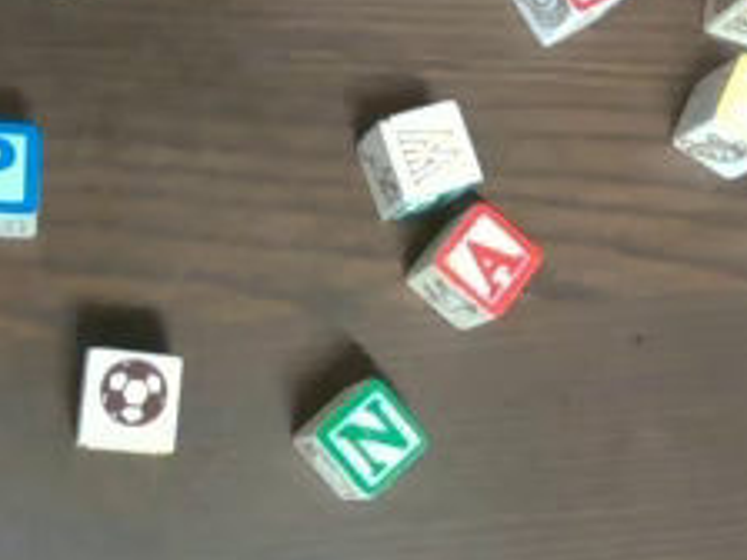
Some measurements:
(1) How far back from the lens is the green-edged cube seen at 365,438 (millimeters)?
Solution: I'd estimate 353 mm.
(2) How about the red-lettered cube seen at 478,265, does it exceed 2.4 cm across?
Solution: Yes.
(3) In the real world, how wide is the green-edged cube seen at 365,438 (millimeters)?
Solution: Approximately 34 mm.
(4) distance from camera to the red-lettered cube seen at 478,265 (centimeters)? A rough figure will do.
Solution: 37 cm from the camera.
